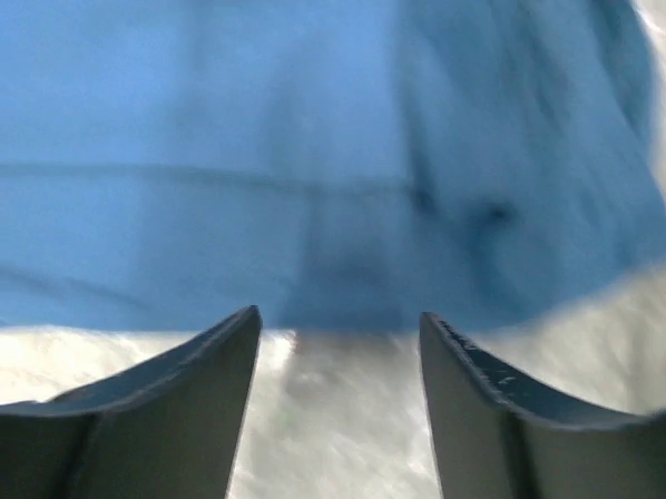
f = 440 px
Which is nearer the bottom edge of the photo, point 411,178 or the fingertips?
the fingertips
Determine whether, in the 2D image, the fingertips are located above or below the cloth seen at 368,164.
below
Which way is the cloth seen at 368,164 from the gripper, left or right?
right
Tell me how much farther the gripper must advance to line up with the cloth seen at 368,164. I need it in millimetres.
93
